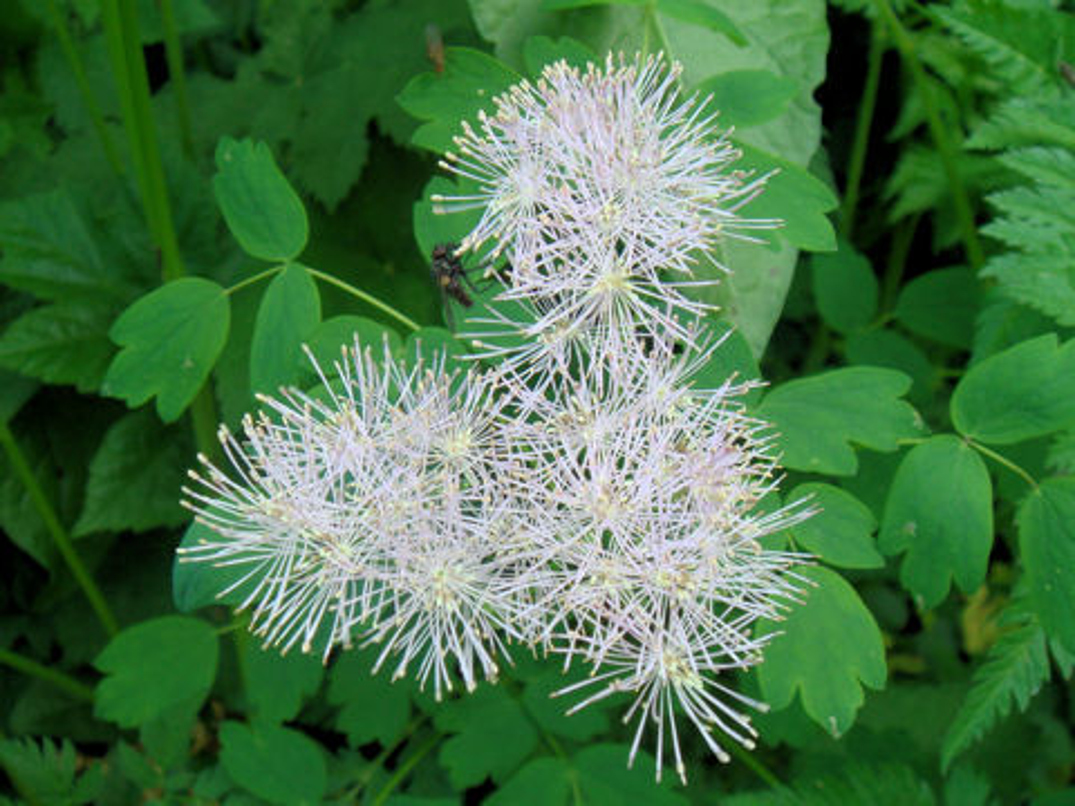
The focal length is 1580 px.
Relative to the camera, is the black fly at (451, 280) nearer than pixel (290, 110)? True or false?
true

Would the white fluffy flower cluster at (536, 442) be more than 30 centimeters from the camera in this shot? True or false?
false

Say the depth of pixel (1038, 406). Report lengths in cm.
approx. 19 centimeters

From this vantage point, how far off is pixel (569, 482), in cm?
approx. 19 centimeters

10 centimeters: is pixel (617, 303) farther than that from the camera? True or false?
true

